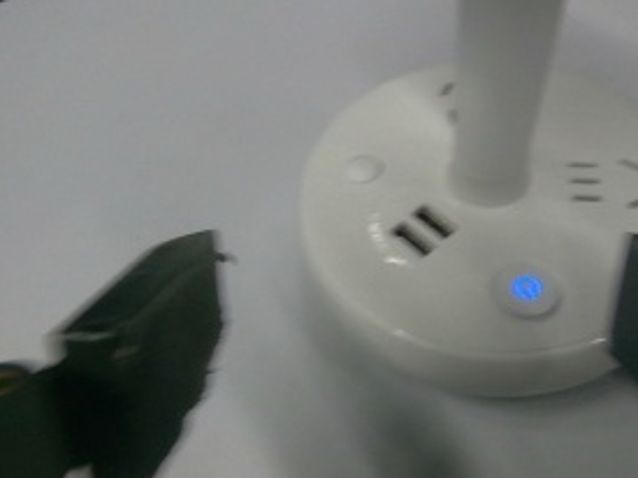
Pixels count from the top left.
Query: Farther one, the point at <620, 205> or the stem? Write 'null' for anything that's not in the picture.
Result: the point at <620, 205>
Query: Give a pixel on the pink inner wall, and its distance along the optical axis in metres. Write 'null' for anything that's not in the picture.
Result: null
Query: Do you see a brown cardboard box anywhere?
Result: no
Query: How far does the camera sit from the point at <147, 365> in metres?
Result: 0.066 metres
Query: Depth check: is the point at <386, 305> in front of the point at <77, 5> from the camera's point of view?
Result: yes
